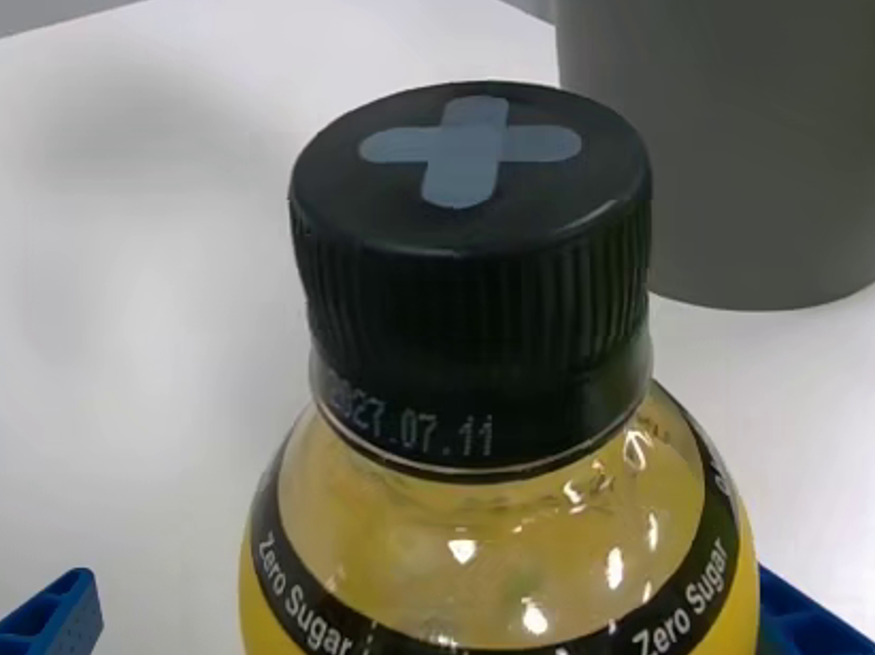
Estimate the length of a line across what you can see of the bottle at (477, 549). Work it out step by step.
Actual size ≈ 5.7 cm
Opposite edges: (243, 549), (752, 549)
Size in the image = 752 - 243 = 509 px
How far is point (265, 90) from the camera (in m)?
0.582
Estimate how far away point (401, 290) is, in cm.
6.3
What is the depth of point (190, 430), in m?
0.339
